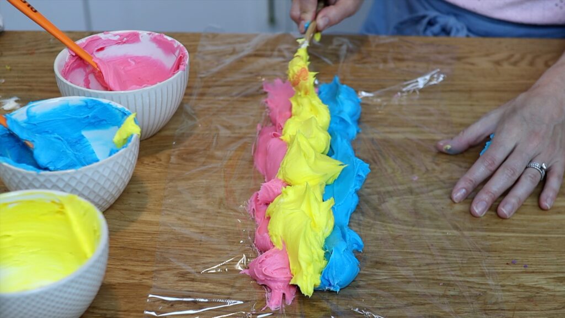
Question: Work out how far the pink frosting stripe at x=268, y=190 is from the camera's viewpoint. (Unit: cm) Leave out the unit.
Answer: 83.9

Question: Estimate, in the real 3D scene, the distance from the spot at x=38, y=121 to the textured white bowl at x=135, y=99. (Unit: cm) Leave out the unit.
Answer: 9.7

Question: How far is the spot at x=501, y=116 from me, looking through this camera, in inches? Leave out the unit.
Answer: 37.3

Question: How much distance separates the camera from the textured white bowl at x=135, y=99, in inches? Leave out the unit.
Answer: 34.0

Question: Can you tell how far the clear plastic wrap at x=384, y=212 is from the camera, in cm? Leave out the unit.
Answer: 86.0

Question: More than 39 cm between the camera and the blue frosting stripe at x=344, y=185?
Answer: yes

